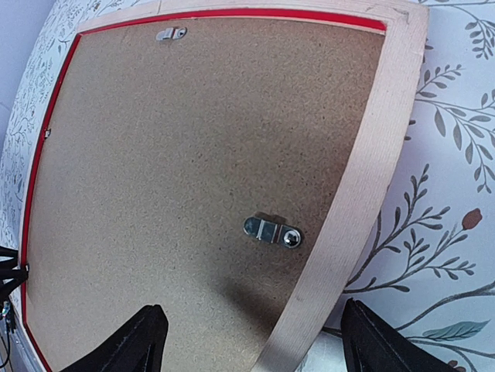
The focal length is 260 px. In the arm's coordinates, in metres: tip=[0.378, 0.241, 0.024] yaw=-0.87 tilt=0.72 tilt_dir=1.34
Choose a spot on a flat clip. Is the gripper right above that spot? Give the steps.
Flat clip: pixel (272, 231)
Spot straight below the gripper: (267, 308)
Offset right in the picture ~ 0.003 m
Offset up in the picture ~ 0.034 m
Picture right, in the arm's axes = (cos(yaw), sin(yaw)) = (cos(-0.87), sin(-0.87)) = (0.645, -0.764)
Picture up, in the arm's axes = (-sin(yaw), cos(yaw)) = (0.764, 0.645)
Move = offset right * picture right + offset up * picture up = 0.003 * (0.645, -0.764) + 0.034 * (0.764, 0.645) = (0.028, 0.020) m
New position = tip + move = (0.378, 0.241) + (0.028, 0.020) = (0.406, 0.261) m
Distance to move = sqrt(0.028**2 + 0.020**2) = 0.034 m
Lined up (within 0.02 m)? 0.034 >= 0.02, so no
